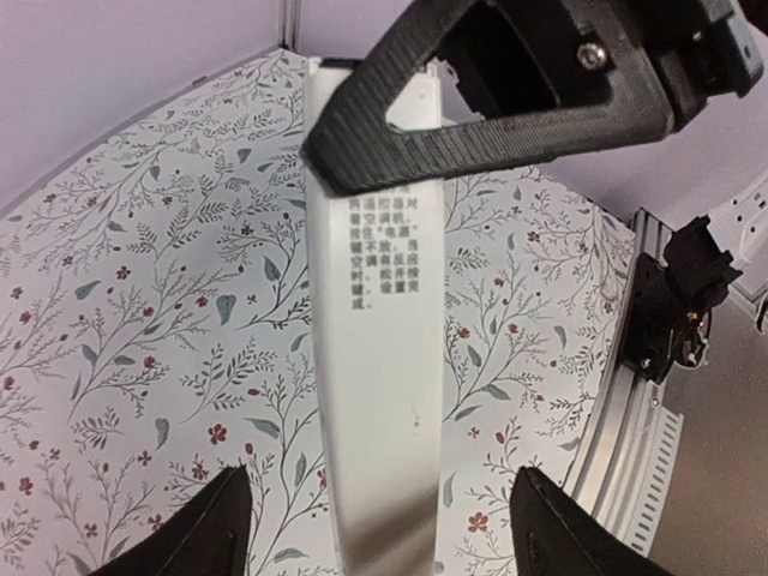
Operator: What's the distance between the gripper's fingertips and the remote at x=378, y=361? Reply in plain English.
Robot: The straight-line distance between the gripper tips and the remote at x=378, y=361 is 3.6 centimetres.
